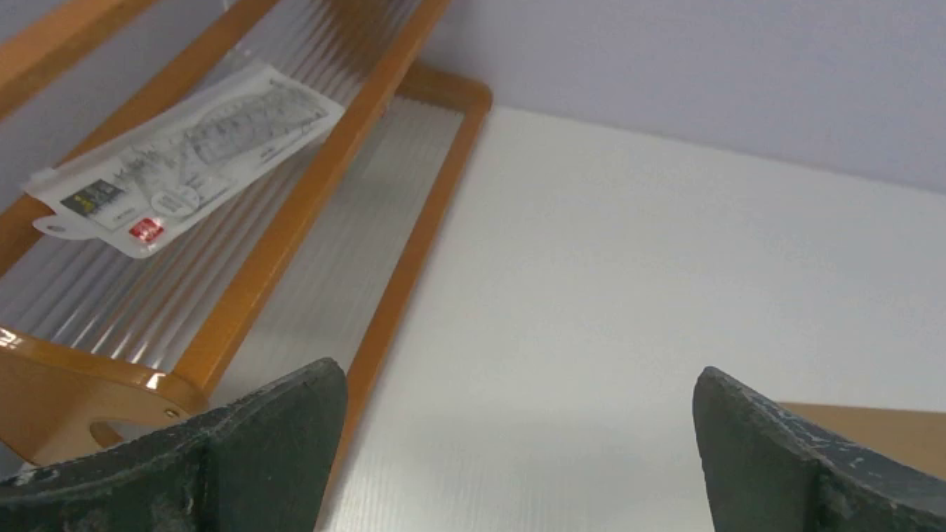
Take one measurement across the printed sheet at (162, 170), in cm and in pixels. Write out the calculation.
Physical size: about 18.0 cm
Opposite edges: (58, 237), (300, 84)
Size in pixels = sqrt((300 - 58)^2 + (237 - 84)^2) = 286 px
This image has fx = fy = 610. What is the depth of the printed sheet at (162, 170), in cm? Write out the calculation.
Depth = focal length * physical size / size in pixels = 610 * 18.0 / 286 = 38.4 cm
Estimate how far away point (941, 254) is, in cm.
69.1
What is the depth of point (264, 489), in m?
0.105
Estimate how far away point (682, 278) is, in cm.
59.6
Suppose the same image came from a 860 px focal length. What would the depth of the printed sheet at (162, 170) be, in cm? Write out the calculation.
Depth = focal length * physical size / size in pixels = 860 * 18.0 / 286 = 54.1 cm
